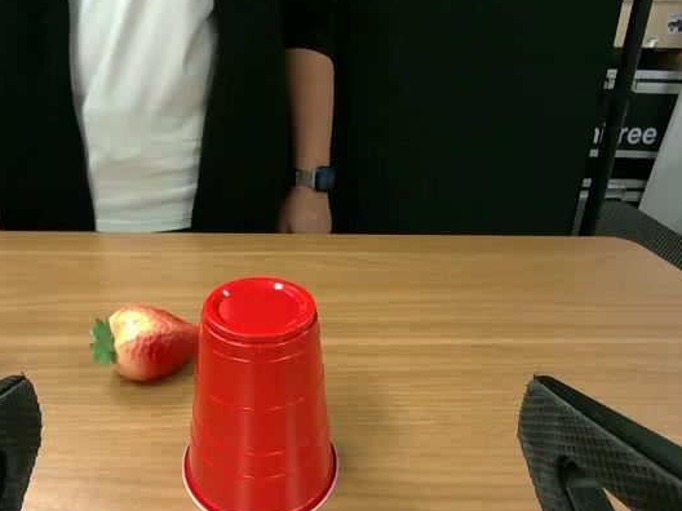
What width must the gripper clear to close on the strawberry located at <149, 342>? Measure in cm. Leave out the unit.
7
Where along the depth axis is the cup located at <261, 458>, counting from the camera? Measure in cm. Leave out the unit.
27
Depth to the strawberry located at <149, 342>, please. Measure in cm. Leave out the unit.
36
